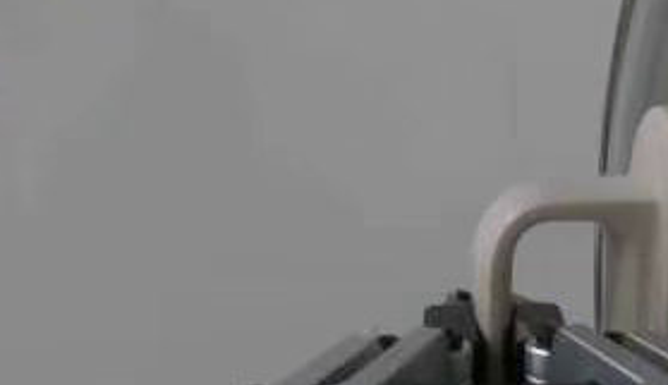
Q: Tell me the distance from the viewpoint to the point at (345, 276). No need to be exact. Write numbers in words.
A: fifty centimetres
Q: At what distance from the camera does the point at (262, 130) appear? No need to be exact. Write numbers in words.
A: forty-nine centimetres
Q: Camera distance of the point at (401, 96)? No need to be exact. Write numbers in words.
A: forty-eight centimetres
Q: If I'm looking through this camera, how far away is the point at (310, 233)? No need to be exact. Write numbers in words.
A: fifty centimetres
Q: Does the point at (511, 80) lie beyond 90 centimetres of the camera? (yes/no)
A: no
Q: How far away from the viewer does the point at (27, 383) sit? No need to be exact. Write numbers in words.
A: fifty-two centimetres
